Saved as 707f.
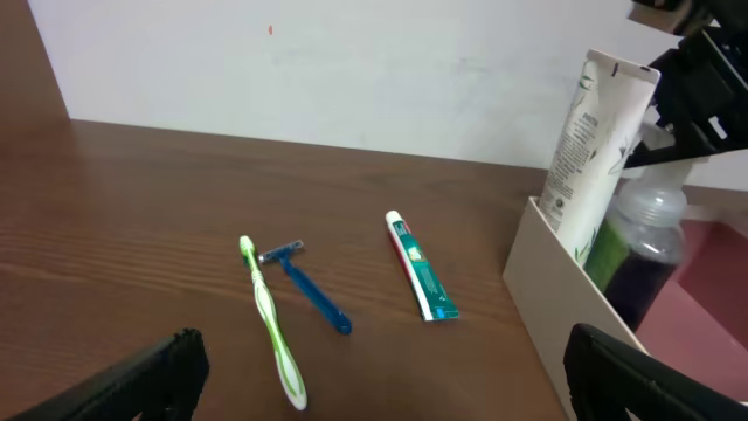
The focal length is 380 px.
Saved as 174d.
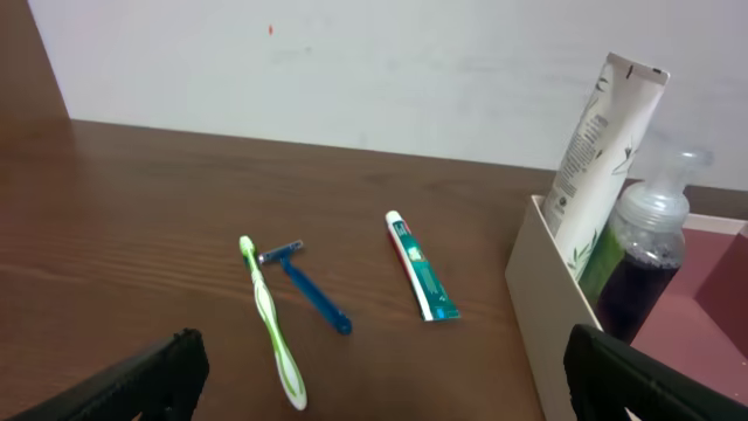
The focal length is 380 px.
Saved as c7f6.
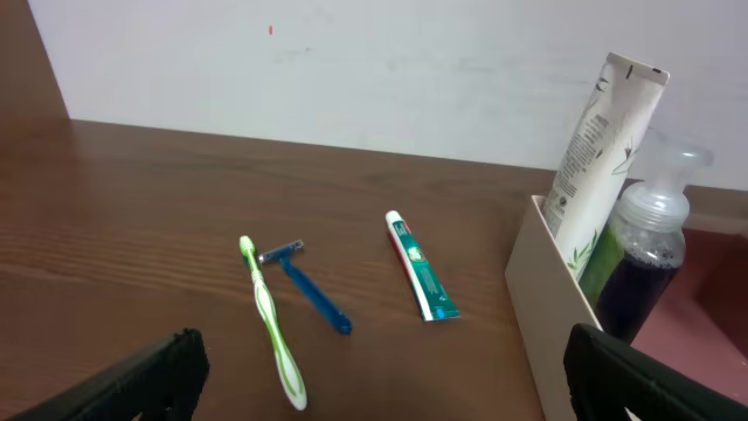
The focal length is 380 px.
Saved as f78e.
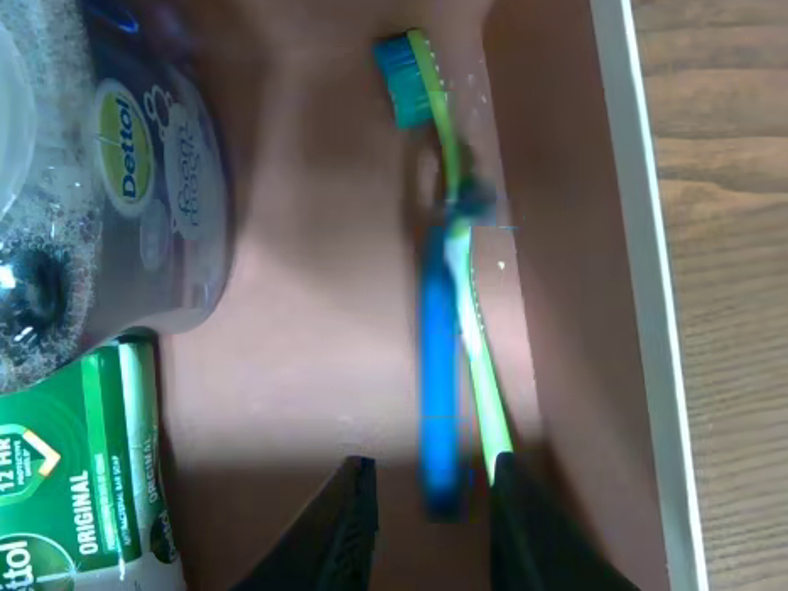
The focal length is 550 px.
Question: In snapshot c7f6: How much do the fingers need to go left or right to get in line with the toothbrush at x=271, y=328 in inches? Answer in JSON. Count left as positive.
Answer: {"left_in": 3.1}

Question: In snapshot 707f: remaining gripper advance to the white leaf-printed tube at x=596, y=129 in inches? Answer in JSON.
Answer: {"value_in": 7.3}

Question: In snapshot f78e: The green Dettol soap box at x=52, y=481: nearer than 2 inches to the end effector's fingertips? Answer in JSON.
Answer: {"value": false}

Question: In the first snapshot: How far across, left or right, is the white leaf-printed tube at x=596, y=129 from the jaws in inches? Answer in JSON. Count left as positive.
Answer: {"left_in": -5.9}

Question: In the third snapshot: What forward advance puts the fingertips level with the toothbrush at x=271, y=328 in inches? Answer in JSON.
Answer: {"value_in": 5.8}

